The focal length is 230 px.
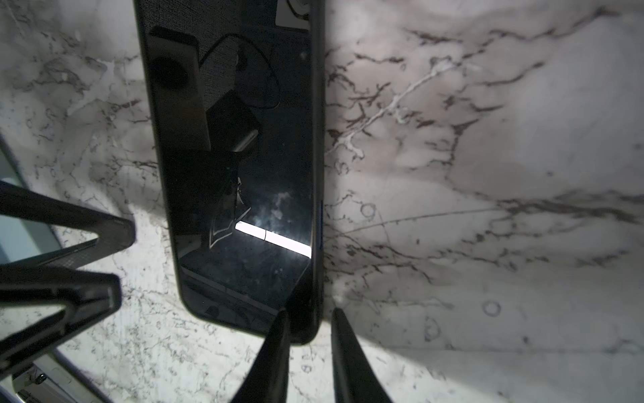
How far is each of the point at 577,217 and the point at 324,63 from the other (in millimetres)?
92

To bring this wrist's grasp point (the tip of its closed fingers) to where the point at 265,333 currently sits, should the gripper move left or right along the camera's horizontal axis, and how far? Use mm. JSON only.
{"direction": "left", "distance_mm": 21}

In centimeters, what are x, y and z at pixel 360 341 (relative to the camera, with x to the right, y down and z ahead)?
(2.1, 6.0, 9.9)

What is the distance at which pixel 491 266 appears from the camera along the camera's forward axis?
0.254ft

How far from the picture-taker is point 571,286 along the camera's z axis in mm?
72

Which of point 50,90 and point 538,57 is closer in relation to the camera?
point 538,57

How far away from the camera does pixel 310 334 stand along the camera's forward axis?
3.83 inches

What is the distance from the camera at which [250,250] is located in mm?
99

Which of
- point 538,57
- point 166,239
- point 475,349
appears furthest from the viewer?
point 166,239

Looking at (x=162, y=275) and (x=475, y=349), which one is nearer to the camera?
(x=475, y=349)

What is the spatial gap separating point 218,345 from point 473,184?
144 mm

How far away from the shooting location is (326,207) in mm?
91

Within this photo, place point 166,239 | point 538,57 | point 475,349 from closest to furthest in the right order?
point 538,57, point 475,349, point 166,239

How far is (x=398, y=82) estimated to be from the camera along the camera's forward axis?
0.248 feet

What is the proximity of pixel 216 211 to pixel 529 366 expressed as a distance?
13.1 cm

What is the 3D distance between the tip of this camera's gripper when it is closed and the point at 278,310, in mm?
15

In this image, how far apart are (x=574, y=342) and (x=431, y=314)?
0.043 meters

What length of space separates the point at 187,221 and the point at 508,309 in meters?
0.131

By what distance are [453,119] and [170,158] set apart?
0.362 ft

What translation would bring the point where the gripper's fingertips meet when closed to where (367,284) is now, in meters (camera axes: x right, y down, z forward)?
(0.024, -0.016, -0.002)

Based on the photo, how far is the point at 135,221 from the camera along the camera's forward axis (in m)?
0.128

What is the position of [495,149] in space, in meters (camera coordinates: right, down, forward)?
(0.058, -0.013, 0.071)

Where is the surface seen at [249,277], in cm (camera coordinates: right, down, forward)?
(-2.9, 3.5, 10.1)

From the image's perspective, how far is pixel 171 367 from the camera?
0.143m

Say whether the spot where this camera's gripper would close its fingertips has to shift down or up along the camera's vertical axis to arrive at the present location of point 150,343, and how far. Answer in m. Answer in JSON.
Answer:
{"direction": "down", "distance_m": 0.040}

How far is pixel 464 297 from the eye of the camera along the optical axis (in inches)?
3.23
